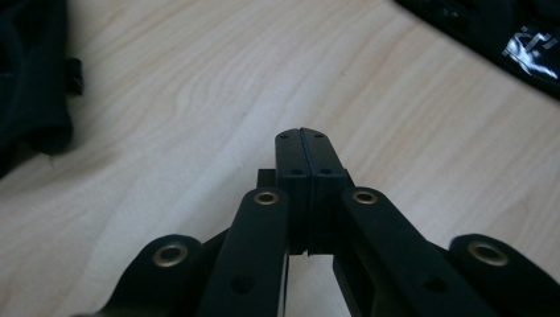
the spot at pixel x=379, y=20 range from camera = 0.190 meters.
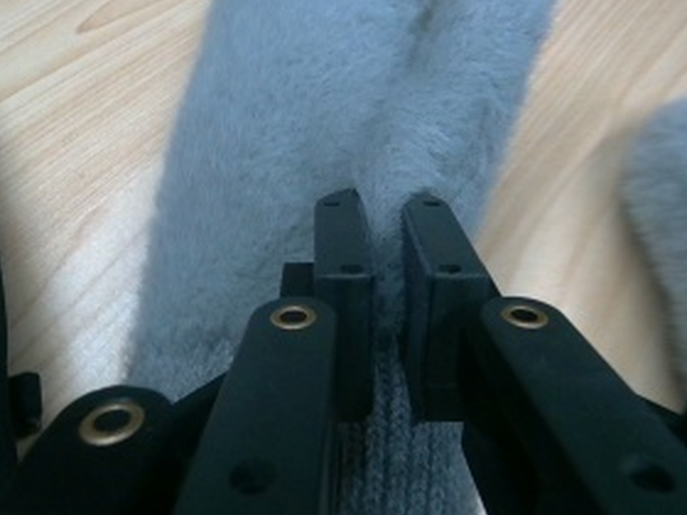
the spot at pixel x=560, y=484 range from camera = 0.053 meters.
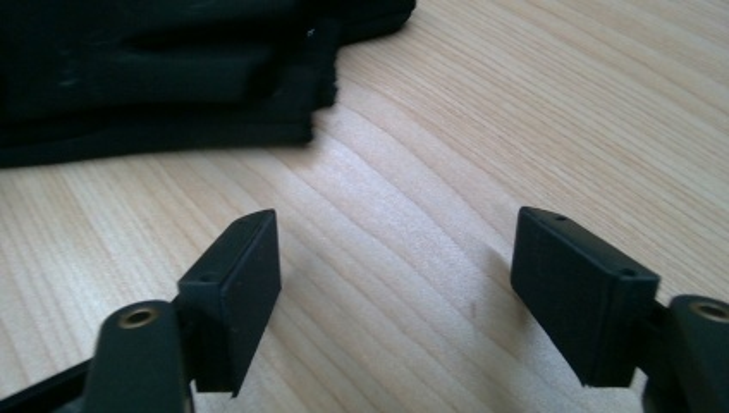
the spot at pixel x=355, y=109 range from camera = 0.137 meters.
